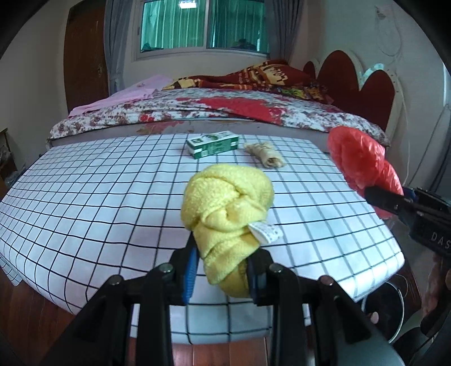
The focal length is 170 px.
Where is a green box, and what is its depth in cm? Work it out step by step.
Position in the image: (213, 144)
Endpoints: (186, 150), (239, 137)
Span in the image = √((239 − 186)² + (150 − 137)²) = 55 px
Actual span ≈ 14.3 cm
Distance = focal length × actual span / span in the image = 170 × 14.3 / 55 = 44.2 cm
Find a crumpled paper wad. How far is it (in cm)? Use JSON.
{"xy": [264, 154], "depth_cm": 37.7}
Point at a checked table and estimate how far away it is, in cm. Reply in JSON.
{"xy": [84, 203], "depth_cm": 27.2}
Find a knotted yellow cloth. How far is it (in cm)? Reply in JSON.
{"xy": [225, 203], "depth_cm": 9.6}
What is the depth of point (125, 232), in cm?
23.2
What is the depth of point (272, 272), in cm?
7.3
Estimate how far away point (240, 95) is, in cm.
83.8
